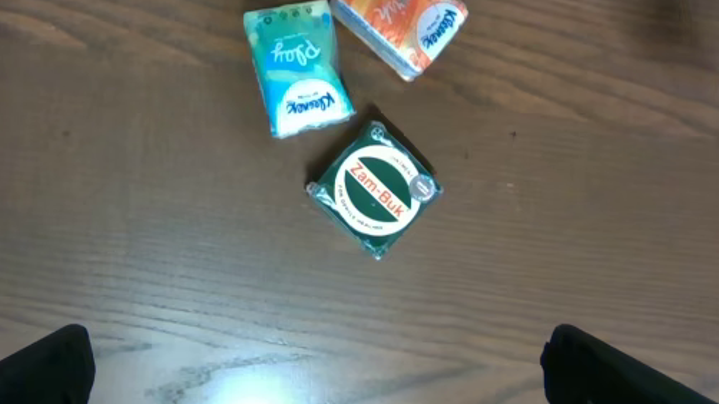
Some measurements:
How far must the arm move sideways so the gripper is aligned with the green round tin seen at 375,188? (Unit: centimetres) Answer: 4 to the right
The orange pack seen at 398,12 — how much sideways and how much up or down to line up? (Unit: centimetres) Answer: 5 to the right, 4 up
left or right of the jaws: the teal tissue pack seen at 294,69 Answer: left
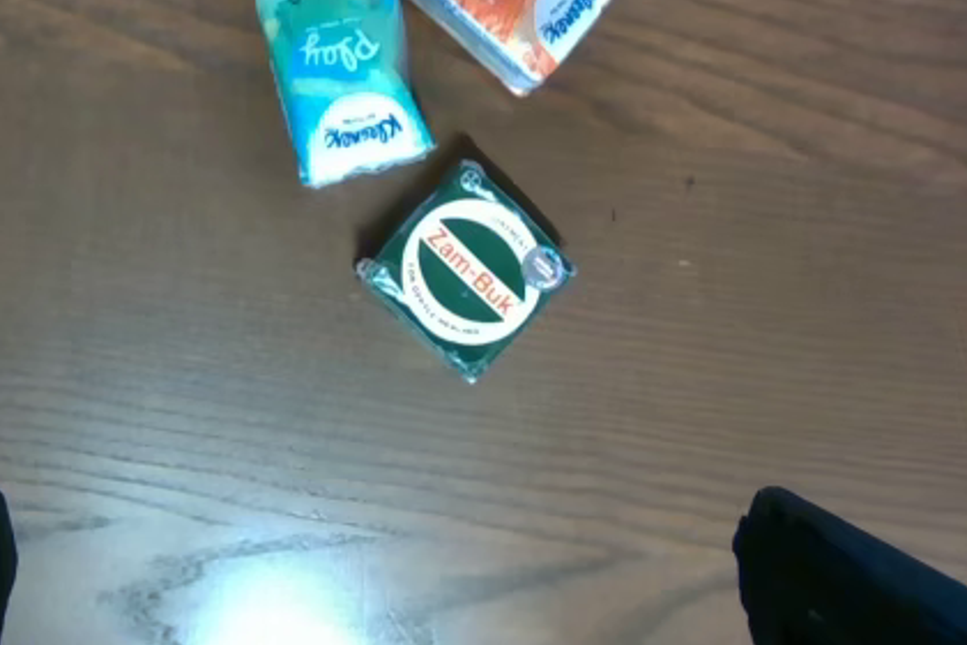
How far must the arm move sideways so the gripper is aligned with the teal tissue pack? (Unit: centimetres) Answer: 1 to the left
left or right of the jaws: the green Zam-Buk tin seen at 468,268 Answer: right
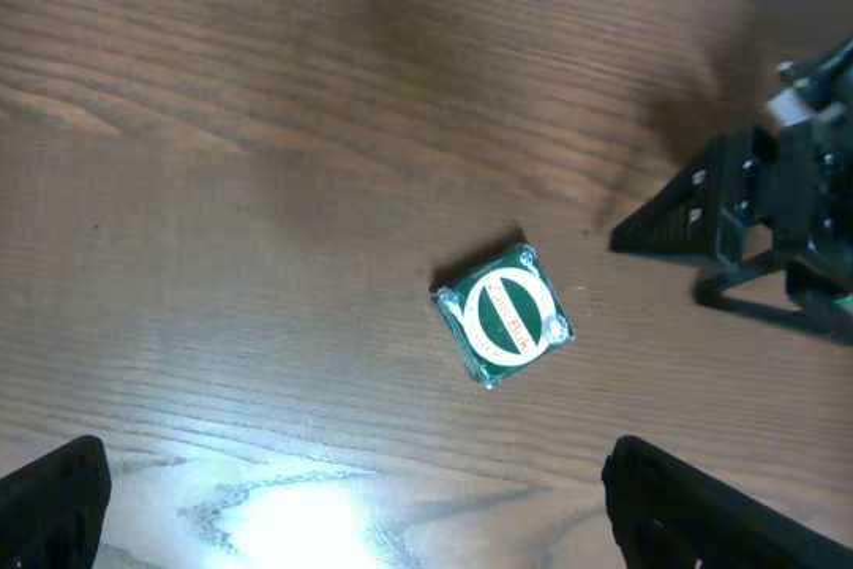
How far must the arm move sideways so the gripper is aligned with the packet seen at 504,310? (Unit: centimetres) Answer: 8 to the right
